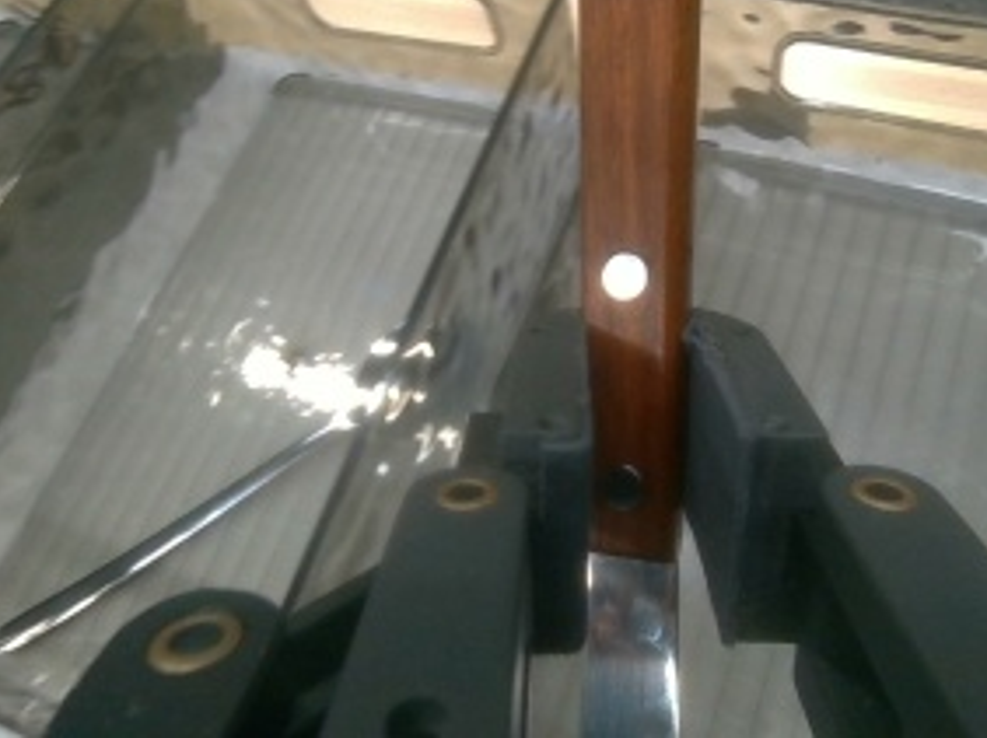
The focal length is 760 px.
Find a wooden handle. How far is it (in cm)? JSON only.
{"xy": [635, 99], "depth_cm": 8.0}
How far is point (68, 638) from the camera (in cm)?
25.0
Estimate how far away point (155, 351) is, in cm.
29.2
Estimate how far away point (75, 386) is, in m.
0.285
